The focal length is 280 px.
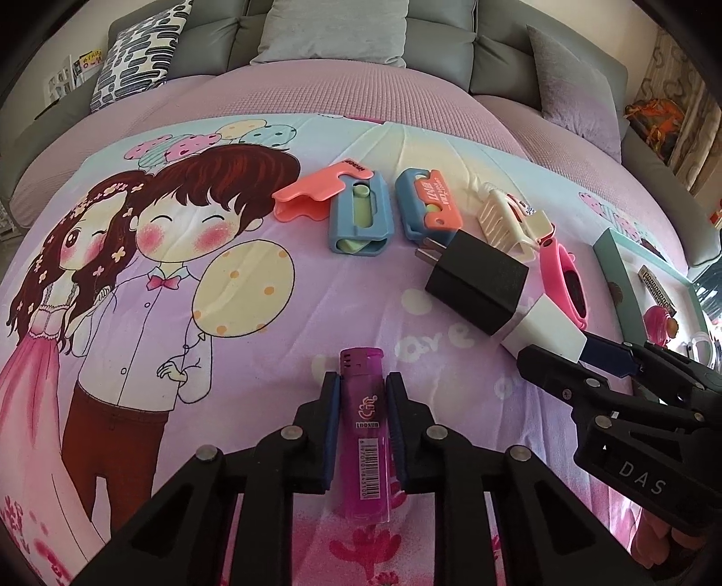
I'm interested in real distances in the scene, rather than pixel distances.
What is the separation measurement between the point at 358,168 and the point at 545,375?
0.572 ft

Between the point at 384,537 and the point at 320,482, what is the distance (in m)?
0.063

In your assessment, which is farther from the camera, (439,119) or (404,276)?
(439,119)

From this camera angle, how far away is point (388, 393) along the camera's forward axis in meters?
0.107

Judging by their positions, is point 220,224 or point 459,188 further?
point 459,188

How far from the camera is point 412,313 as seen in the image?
0.490ft

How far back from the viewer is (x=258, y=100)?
1.025 ft

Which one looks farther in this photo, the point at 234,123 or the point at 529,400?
the point at 234,123

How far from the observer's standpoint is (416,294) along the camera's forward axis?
156 millimetres

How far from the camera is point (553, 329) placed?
0.422 ft

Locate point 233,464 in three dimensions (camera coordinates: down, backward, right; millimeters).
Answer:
(45, -67, -37)

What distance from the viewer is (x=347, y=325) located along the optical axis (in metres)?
0.142

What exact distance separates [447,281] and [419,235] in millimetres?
39

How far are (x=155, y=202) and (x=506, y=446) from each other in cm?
28.8

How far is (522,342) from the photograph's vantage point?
0.435 feet

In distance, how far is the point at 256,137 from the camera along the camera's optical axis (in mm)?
223

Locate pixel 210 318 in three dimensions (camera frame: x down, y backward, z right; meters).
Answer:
(0.004, -0.134, -0.081)
